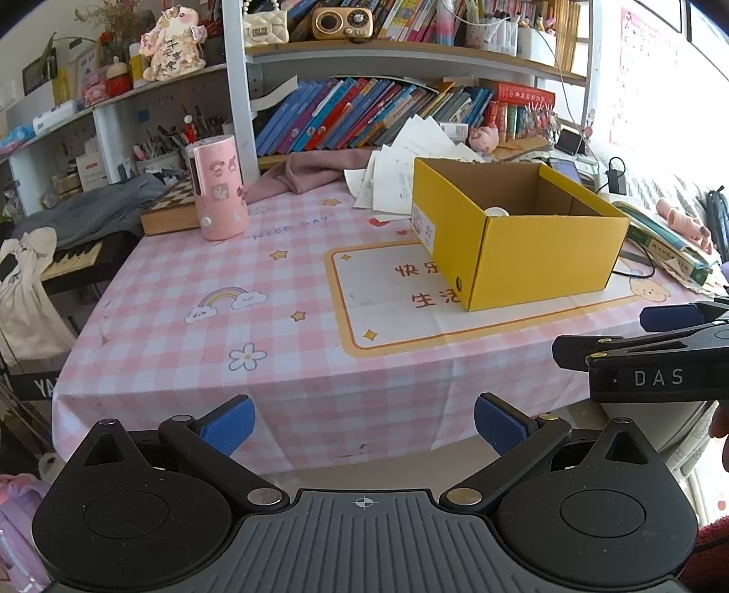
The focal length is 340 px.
> how far away is pixel (x=308, y=437) from the camera in this shot
I need it in inches. Round it.
14 inches.
> Depth reading at pixel (x=633, y=171)? I need it in inches. Round it.
37 inches.
> In this picture, how far from the camera is pixel (x=290, y=123)? I need it in inches. Round it.
29 inches.
> the camera and pixel (x=107, y=175) more than 60 inches apart? (yes/no)
No.
> What's the z-distance of pixel (x=129, y=424) from the camera? I need it in inches. Round it.
12 inches.
> Pixel (x=633, y=171) is how far from pixel (x=213, y=90)? I need it in inches. Round it.
60 inches.
